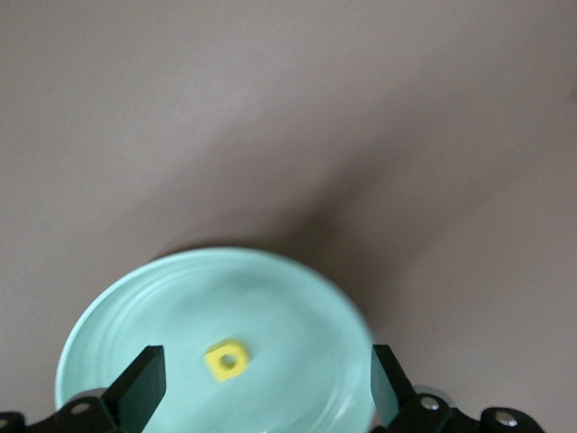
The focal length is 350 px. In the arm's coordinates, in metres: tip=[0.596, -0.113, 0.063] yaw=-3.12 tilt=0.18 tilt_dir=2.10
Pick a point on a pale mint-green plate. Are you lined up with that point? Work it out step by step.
Pale mint-green plate: at (189, 301)
Where the gripper would land: (266, 299)
Gap right in the picture ≈ -0.047 m
Gap up in the picture ≈ 0.001 m
Picture right, in the arm's axes = (cos(yaw), sin(yaw)) = (cos(-3.12), sin(-3.12)) = (-1.000, -0.022)
Picture up, in the arm's axes = (-sin(yaw), cos(yaw)) = (0.022, -1.000)
Move = gap right · picture right + gap up · picture up = -0.047 · (-1.000, -0.022) + 0.001 · (0.022, -1.000) = (0.047, 0.000) m
New position = tip + move = (0.596, -0.113) + (0.047, 0.000) = (0.643, -0.113) m
Distance to move = √(0.047² + 0.000²) = 0.047 m
Lined up (within 0.02 m)? 0.047 ≥ 0.02, so no
